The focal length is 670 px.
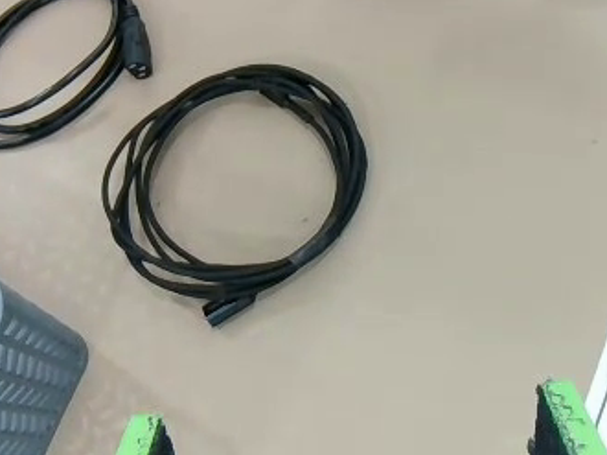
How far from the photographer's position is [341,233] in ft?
1.36

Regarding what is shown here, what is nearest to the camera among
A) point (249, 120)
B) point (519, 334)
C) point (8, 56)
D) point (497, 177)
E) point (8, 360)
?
point (8, 360)

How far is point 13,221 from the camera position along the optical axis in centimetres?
45.7

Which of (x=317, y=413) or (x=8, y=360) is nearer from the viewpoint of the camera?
(x=8, y=360)

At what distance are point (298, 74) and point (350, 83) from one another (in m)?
0.04

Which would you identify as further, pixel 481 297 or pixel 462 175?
pixel 462 175

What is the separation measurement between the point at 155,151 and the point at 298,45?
0.13 meters

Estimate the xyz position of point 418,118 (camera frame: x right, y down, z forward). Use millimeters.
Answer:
(78, -74, 445)

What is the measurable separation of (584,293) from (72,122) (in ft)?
1.25

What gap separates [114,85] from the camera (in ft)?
1.58

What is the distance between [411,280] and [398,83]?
0.14 metres

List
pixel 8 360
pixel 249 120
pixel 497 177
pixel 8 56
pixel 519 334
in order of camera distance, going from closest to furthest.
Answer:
pixel 8 360
pixel 519 334
pixel 497 177
pixel 249 120
pixel 8 56

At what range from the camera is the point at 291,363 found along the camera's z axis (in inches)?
15.88

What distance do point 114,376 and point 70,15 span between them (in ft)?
0.97

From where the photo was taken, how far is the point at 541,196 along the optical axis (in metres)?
0.42

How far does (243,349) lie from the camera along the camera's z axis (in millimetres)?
410

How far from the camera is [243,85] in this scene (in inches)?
17.72

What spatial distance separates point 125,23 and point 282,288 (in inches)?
9.20

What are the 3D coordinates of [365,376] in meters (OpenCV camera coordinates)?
(0.037, 0.090, 0.396)

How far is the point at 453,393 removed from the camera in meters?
0.39

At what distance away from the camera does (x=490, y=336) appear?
0.39 m

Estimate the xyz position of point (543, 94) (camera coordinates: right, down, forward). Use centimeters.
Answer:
(16.8, -9.3, 44.1)

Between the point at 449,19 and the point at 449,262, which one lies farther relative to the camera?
the point at 449,19
